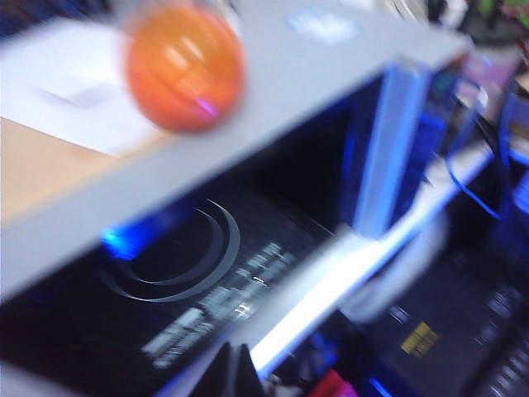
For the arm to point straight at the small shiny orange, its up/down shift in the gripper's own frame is 4.8 centimeters up.
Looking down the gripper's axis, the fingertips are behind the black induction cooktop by 21.0 centimeters.
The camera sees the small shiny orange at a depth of 20.9 centimeters.
